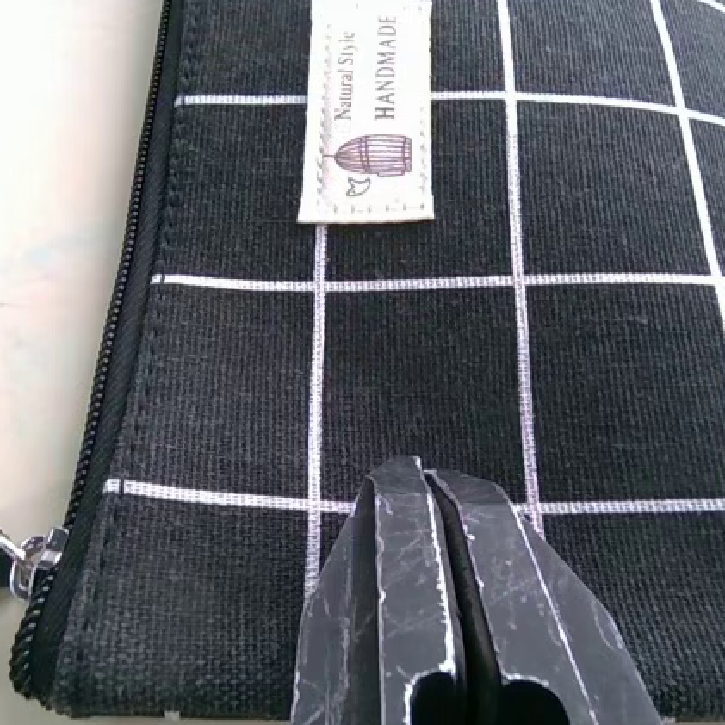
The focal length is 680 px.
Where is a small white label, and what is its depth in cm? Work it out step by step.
Location: (364, 128)
Edges: (307, 111), (431, 111)
Apparent span = 431 - 307 = 124 px
True span ≈ 2.5 cm
Distance from the camera = focal length · true span / apparent span = 680 · 2.5 / 124 = 13.7 cm
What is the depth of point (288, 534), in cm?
10.5
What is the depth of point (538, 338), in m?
0.118
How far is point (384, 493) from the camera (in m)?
0.078
